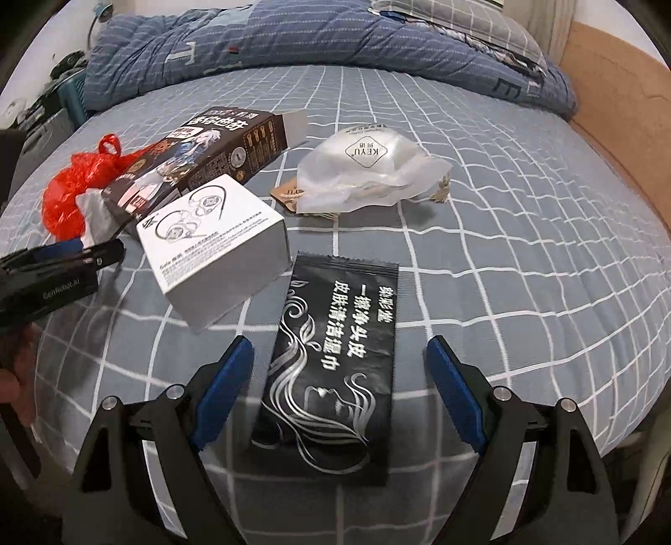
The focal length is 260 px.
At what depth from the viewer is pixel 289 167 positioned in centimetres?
21.7

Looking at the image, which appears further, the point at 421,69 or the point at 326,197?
the point at 421,69

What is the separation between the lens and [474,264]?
16.6 cm

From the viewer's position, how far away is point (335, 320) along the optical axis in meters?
0.128

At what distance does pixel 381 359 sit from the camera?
11.8 cm

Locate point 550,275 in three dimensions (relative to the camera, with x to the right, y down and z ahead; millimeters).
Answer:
(180, 1, 170)

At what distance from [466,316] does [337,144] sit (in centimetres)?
15.8

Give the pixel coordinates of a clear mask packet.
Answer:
[369,168]

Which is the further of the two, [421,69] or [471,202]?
[421,69]

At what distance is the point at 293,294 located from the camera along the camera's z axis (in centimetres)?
13.5

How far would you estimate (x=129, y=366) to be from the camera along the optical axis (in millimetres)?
103

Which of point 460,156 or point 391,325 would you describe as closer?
point 391,325

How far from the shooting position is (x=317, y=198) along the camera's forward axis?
0.534ft

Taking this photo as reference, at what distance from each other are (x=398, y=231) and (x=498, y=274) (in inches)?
3.18

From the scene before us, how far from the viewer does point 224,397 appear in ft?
0.263

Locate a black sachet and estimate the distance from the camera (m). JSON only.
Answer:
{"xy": [336, 377], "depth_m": 0.110}

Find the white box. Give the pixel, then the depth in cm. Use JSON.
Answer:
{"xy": [214, 247], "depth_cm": 11.0}

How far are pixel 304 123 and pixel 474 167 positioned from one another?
193mm

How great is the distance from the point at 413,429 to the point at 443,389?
2.8cm

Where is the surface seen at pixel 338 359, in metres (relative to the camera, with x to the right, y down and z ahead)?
(-0.002, 0.040, 0.116)
